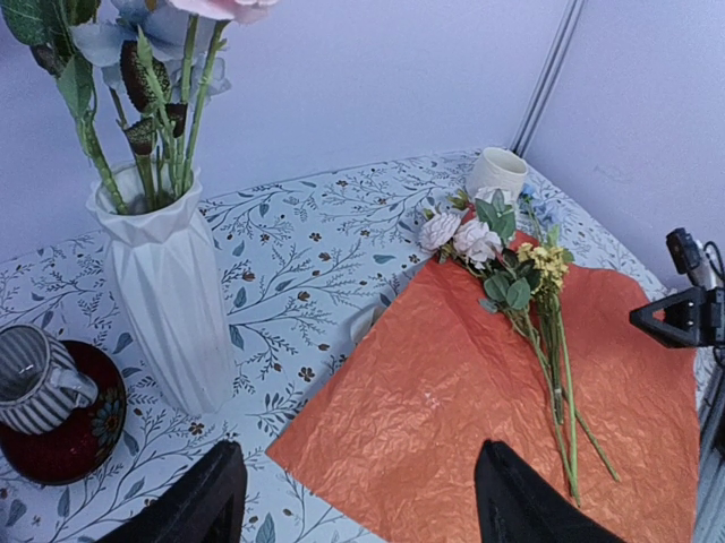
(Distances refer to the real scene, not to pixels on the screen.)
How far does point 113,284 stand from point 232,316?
8.74 inches

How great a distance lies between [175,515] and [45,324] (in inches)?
17.81

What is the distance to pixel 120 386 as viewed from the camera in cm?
31.7

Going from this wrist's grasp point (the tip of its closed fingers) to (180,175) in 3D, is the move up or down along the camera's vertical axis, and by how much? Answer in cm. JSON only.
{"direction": "up", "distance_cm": 10.0}

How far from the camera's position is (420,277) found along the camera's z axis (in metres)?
0.48

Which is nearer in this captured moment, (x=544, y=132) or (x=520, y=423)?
(x=520, y=423)

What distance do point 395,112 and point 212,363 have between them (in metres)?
0.53

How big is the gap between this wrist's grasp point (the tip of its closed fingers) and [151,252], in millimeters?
164

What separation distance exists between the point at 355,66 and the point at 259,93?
153mm

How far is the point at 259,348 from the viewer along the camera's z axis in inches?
15.82

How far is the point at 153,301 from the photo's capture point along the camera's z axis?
0.21m

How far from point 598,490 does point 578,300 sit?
0.975ft

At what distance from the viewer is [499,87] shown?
73.2 cm

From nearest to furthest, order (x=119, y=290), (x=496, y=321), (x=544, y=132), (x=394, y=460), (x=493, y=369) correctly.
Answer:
(x=119, y=290)
(x=394, y=460)
(x=493, y=369)
(x=496, y=321)
(x=544, y=132)

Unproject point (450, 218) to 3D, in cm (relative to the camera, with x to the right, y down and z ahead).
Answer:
(12.6, -6.7, 52.3)

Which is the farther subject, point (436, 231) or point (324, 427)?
point (436, 231)

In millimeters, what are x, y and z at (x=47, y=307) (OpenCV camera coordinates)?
(-387, 50, 369)

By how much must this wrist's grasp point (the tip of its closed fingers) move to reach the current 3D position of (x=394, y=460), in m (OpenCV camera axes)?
(0.034, 0.132, 0.240)

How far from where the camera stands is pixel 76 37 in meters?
0.11

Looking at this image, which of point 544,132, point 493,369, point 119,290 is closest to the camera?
point 119,290

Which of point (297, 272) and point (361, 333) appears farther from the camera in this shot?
point (297, 272)

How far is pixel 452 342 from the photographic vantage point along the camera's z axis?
0.42 m

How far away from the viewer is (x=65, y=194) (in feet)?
1.32

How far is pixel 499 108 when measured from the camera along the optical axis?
78.1cm

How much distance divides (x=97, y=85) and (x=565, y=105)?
3.006 ft

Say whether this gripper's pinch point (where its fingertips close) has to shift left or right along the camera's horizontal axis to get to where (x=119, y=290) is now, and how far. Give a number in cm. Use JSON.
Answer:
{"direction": "left", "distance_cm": 14.6}

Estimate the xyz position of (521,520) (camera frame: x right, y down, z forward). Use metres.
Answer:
(0.033, 0.052, 0.063)
